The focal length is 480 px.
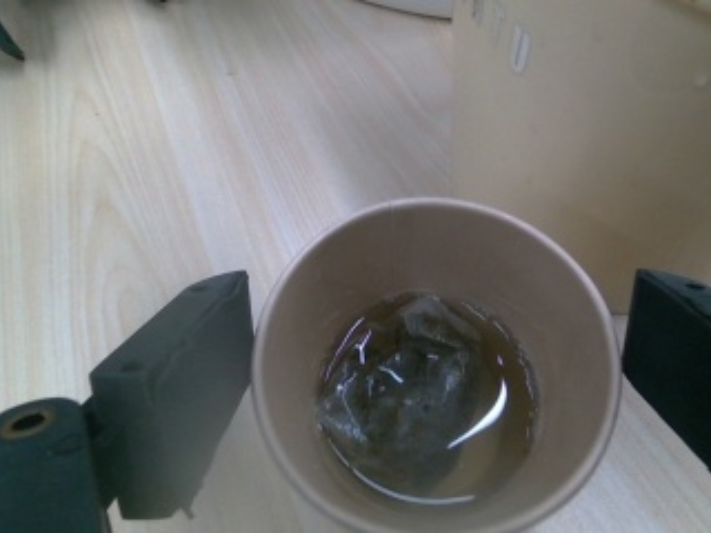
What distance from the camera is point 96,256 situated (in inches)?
8.51

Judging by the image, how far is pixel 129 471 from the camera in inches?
2.61

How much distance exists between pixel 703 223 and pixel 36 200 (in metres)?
0.27

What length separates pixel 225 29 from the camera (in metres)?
0.29

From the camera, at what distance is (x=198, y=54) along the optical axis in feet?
0.92

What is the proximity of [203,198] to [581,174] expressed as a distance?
0.16m

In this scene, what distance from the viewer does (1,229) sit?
0.23 meters

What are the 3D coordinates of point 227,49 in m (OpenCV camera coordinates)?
(-0.072, -0.123, 0.281)

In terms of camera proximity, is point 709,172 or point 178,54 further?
point 178,54

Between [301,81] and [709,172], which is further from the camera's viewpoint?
[301,81]

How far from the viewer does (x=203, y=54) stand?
28.0cm

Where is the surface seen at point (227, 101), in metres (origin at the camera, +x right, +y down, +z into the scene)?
(-0.066, -0.087, 0.259)

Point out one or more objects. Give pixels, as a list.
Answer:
- wet tea bag [409,389]
- cup [432,367]

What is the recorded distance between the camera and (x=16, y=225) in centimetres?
22.9

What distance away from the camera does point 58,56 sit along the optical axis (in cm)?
28.9

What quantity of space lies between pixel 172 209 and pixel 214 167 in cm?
2.9

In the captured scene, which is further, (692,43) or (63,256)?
(63,256)
